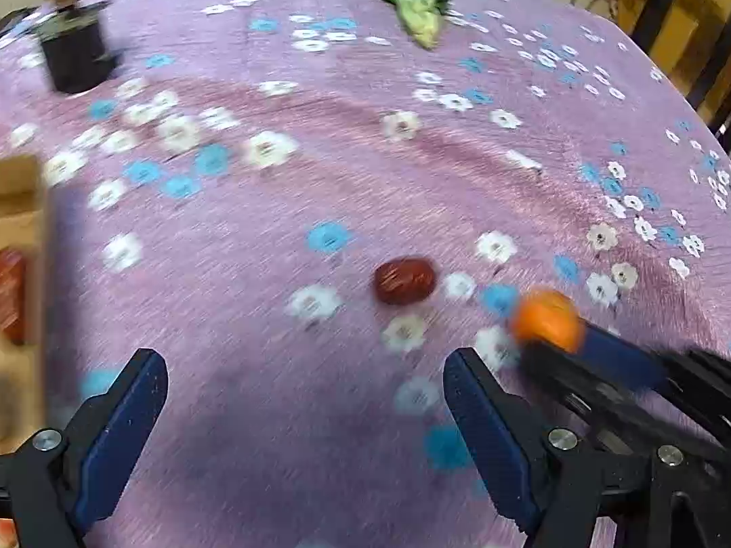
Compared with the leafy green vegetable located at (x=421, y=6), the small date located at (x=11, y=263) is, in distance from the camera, closer.
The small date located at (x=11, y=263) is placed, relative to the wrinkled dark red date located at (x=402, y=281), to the left in this shot.
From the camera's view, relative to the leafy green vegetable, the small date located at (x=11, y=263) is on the left.
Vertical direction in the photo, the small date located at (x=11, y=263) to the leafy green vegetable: up.
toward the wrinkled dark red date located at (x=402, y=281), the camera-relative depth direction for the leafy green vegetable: closer
